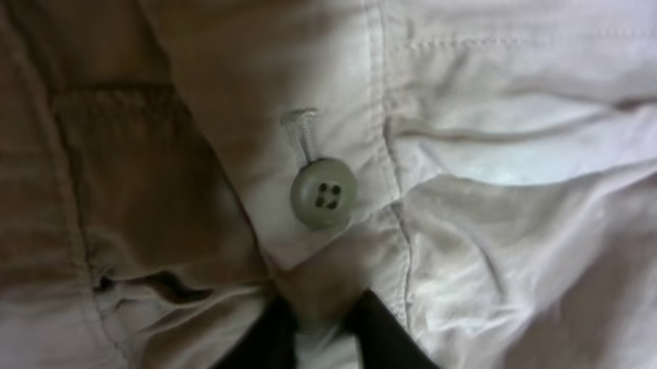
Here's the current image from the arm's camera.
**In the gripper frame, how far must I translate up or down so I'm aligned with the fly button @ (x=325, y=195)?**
A correction of 35 millimetres up.

